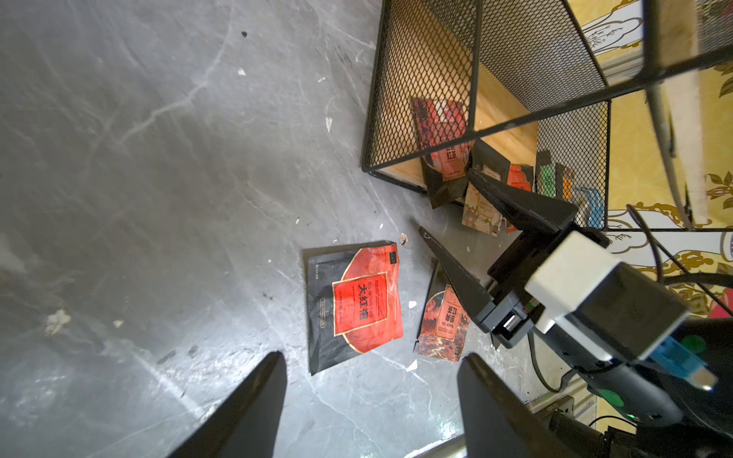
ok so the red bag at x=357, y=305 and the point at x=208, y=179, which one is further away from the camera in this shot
The red bag at x=357, y=305.

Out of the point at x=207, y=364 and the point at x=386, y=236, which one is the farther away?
The point at x=386, y=236.

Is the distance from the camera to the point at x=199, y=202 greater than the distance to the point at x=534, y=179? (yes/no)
No.

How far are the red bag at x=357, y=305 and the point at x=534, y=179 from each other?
34.9 centimeters.

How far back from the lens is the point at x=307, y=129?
17.8 centimeters.

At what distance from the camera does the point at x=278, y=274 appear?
16.5 centimeters.

